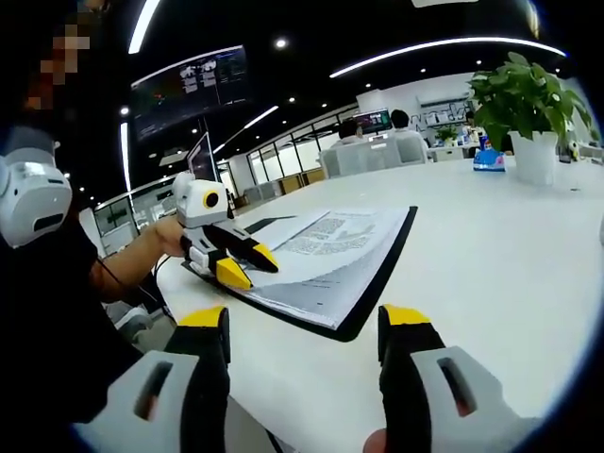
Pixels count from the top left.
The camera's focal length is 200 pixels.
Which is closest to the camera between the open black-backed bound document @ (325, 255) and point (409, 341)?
Point (409, 341).
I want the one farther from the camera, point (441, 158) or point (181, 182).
Point (441, 158).
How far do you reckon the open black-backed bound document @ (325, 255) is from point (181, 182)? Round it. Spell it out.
Twenty-three centimetres.
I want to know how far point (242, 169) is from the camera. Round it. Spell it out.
Five hundred sixty-three centimetres.
